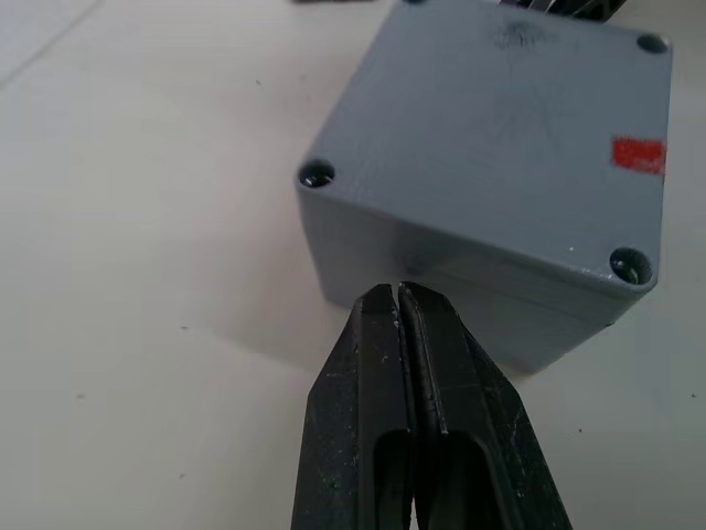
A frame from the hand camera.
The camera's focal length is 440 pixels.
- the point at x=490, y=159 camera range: 9.1 cm
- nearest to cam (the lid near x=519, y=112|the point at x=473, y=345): the point at x=473, y=345
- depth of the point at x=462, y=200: 8.6 cm
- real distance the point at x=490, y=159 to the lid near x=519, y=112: 1.7 cm
